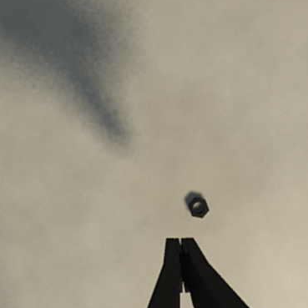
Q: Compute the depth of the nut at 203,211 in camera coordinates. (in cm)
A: 21.9
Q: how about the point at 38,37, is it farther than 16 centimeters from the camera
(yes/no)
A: Yes.
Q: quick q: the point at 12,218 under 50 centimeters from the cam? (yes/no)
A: Yes.
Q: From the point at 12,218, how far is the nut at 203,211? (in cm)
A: 17.8
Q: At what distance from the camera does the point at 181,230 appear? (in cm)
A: 22.6
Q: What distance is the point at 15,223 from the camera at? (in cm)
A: 24.1
